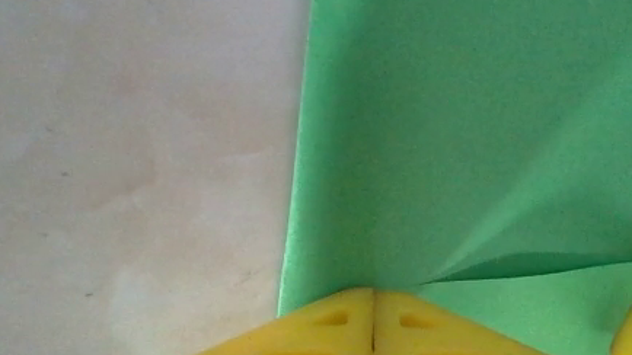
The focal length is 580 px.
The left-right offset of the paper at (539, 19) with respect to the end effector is 0.03 metres right.
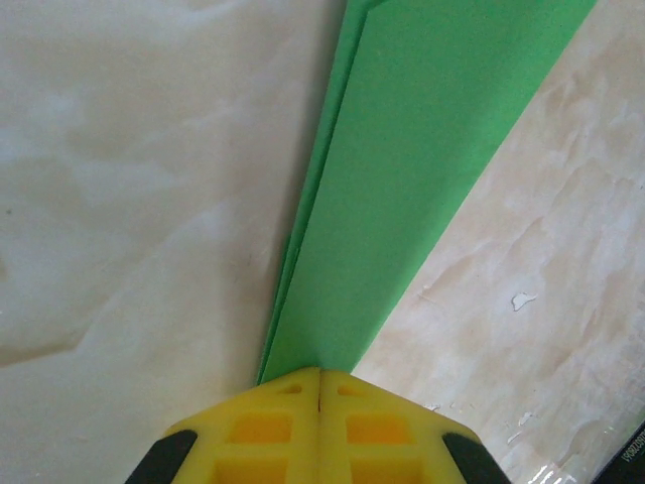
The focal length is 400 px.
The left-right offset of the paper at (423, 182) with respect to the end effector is 0.02 metres right.
